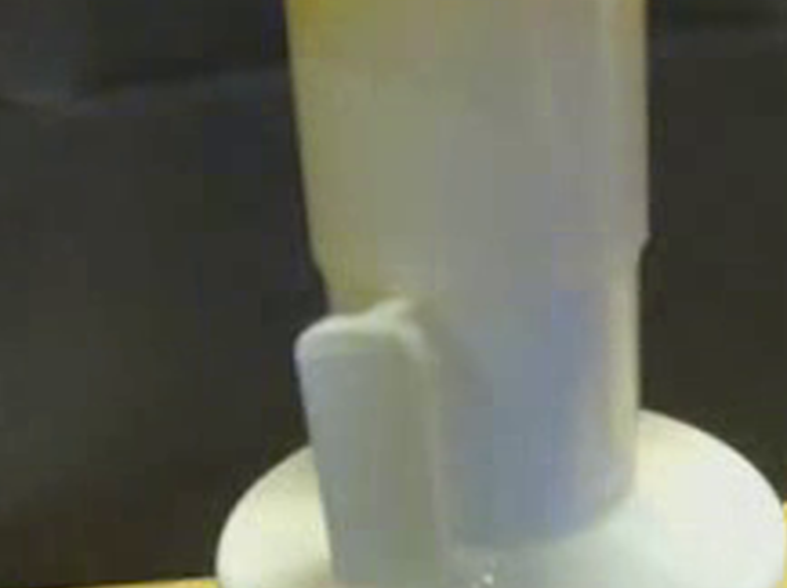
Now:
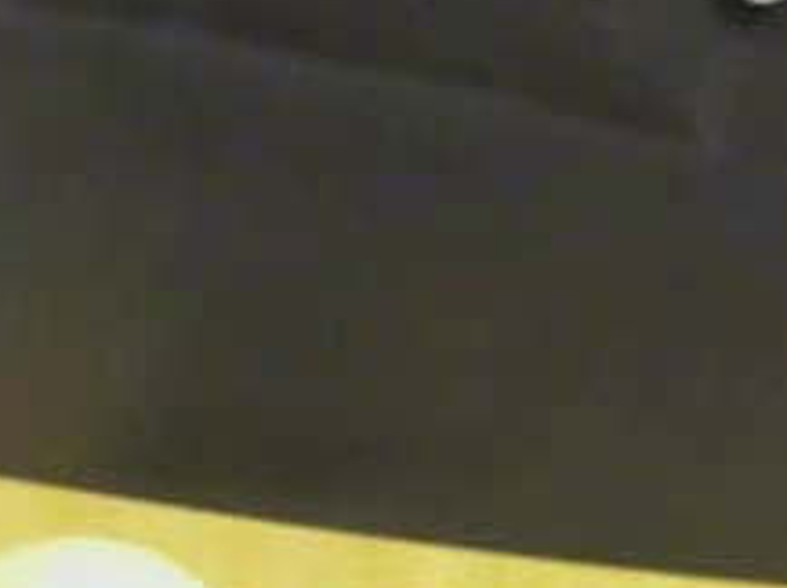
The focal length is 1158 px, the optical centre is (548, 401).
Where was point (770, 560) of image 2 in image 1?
out of view
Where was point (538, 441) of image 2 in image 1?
[761, 376]
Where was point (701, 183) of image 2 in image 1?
out of view
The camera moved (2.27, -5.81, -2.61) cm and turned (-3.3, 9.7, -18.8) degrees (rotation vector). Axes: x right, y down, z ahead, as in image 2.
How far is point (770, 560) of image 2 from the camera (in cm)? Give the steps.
In image 1: out of view, so can't triangulate
Estimated depth ~ 76.8 cm
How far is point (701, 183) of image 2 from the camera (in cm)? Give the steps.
In image 1: out of view, so can't triangulate
Estimated depth ~ 58.5 cm
